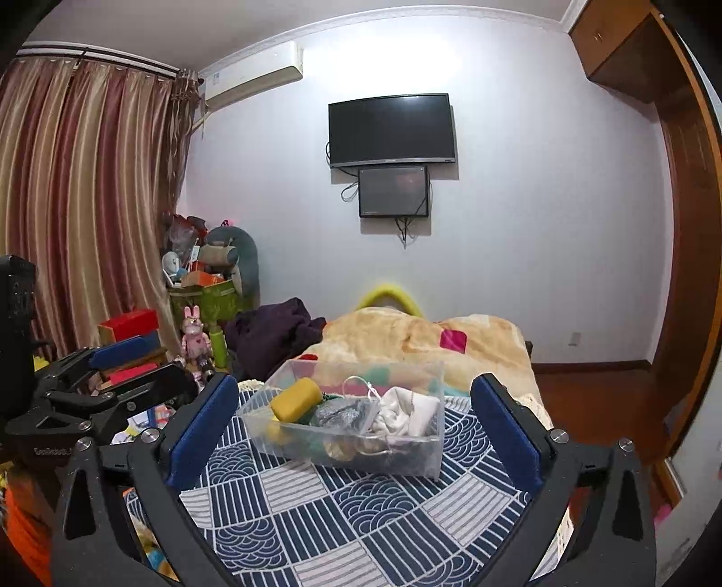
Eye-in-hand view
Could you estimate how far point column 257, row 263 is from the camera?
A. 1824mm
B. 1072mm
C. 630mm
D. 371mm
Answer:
A
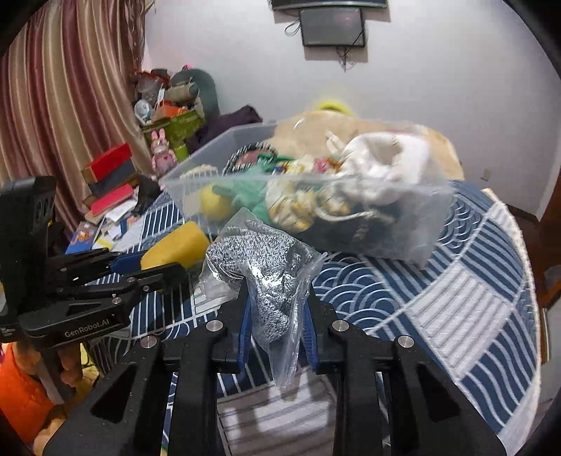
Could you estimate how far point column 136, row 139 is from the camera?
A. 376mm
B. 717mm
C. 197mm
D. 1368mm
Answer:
D
